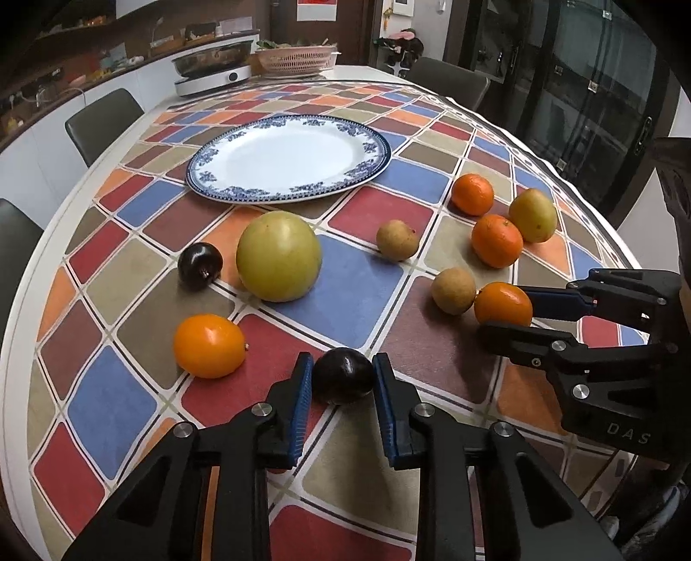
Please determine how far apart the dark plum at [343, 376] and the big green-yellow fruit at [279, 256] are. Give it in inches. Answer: roughly 2.6 inches
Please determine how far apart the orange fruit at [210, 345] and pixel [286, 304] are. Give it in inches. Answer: roughly 2.2 inches
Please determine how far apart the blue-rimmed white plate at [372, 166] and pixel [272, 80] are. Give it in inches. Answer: roughly 26.5 inches
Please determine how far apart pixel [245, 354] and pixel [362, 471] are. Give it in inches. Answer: roughly 3.3 inches
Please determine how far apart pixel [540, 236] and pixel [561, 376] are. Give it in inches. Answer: roughly 6.4 inches
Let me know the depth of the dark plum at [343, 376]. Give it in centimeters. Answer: roughly 10.4 centimeters
